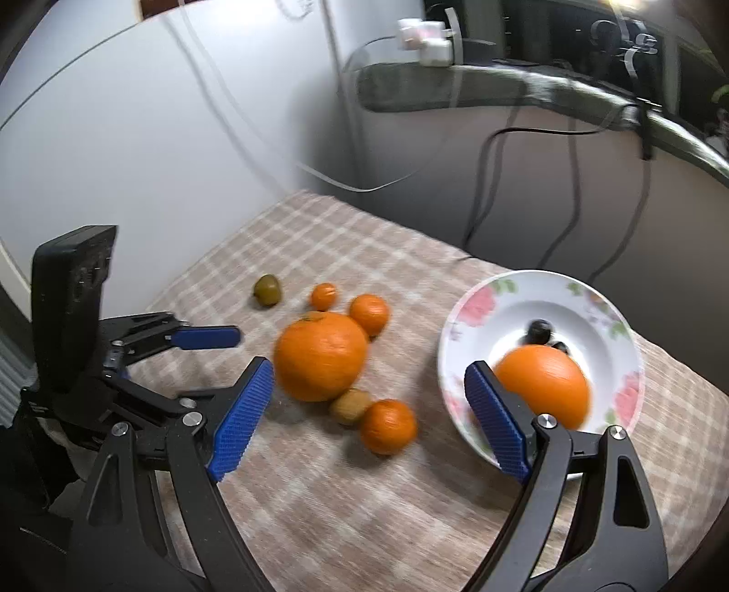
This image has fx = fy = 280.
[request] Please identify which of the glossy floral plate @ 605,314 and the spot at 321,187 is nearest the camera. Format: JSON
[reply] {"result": "glossy floral plate @ 605,314"}
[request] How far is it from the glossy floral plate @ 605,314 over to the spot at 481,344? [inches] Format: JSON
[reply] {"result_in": 4.9}
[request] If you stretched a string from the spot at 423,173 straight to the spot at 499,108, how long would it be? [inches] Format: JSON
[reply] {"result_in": 7.3}
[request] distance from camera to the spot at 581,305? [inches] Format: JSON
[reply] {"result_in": 7.7}
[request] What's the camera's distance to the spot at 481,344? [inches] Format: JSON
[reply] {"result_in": 8.1}
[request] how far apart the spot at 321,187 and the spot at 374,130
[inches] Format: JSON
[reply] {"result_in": 5.9}
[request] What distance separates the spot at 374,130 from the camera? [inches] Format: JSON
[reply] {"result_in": 17.7}
